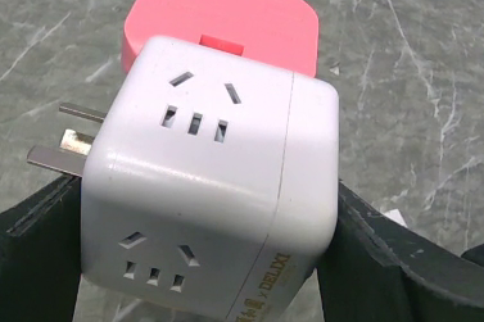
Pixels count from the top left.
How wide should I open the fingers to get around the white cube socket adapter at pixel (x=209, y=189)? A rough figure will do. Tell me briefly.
0.06 m, roughly.
